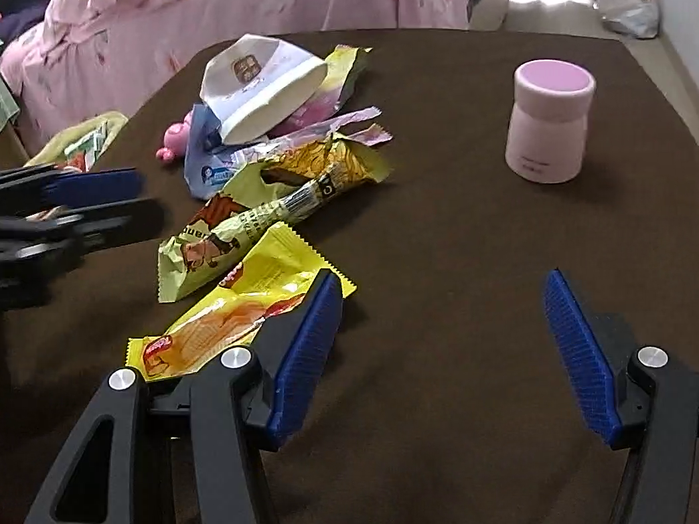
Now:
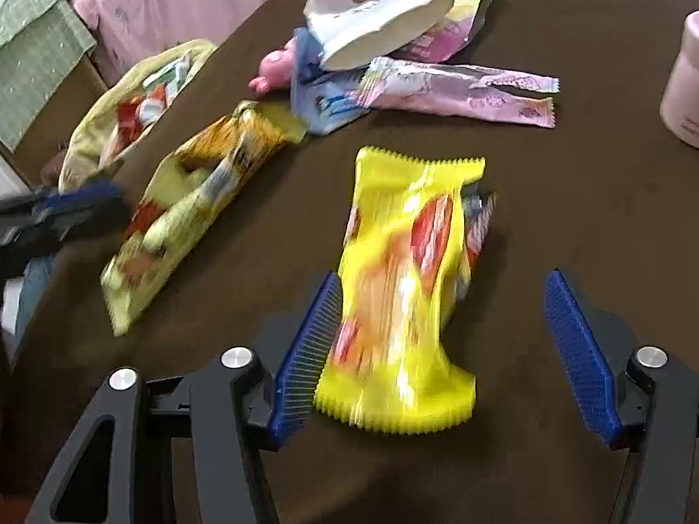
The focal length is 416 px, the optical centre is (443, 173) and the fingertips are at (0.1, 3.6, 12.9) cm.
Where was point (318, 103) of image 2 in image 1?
[203, 172]
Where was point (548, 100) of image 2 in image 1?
[381, 152]
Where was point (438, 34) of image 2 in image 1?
[311, 105]
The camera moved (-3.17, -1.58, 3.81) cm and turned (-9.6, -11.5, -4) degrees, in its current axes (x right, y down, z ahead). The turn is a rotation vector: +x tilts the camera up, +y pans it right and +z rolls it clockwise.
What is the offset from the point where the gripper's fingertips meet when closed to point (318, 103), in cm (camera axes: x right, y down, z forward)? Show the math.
Same point in image 1: (203, 172)
Lens distortion: too large to triangulate
Estimated depth ~ 24.3 cm
Right of the camera ~ -7.6 cm
Down from the camera ~ -4.3 cm
From the fingertips = (right, down, depth) - fingertips = (-7.6, -4.3, 24.3) - (0.1, 3.6, 12.9) = (-7.7, -7.9, 11.4) cm
Would closing now pinch that exact spot? no
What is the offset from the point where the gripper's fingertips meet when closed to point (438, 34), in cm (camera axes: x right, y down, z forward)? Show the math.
Same point in image 1: (311, 105)
Lens distortion: too large to triangulate
Estimated depth ~ 27.6 cm
Right of the camera ~ -0.3 cm
Down from the camera ~ -9.6 cm
From the fingertips = (right, down, depth) - fingertips = (-0.3, -9.6, 27.6) - (0.1, 3.6, 12.9) = (-0.4, -13.2, 14.7) cm
Would closing now pinch that exact spot? no
